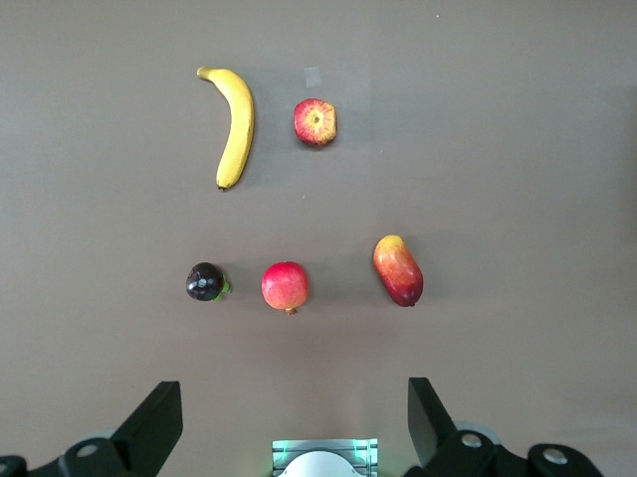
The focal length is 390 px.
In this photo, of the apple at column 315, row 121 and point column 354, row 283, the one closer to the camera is the apple at column 315, row 121.
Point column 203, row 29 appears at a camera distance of 59.9 cm.
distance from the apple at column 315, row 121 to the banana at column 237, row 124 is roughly 12.3 cm
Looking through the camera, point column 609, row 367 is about 69.1 cm away.
